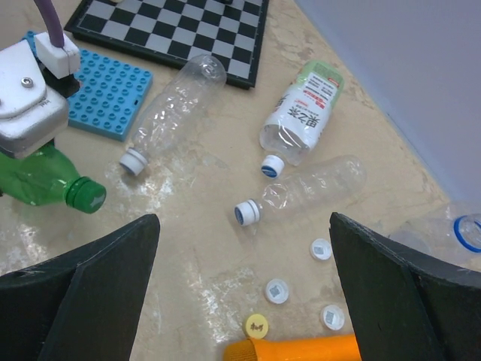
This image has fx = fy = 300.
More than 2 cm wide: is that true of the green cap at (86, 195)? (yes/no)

yes

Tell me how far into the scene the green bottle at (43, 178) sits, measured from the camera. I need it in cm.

Maybe 25.8 cm.

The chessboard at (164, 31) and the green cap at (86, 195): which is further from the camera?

The chessboard is the more distant one.

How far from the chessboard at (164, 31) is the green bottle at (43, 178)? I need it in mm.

Straight line: 361 mm.

